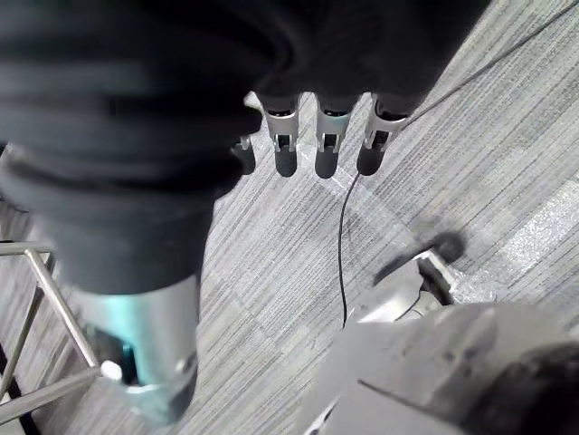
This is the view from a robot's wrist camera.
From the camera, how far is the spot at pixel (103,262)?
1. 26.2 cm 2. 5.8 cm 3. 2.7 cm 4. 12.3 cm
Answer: 2
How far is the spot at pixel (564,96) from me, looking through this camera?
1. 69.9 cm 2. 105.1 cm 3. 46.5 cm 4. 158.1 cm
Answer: 3
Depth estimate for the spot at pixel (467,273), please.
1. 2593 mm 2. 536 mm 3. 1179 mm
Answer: 2
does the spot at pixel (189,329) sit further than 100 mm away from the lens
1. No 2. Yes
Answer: 1
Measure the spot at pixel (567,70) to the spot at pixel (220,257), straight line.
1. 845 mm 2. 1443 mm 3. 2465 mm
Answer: 1
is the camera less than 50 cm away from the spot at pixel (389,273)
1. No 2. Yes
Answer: 1
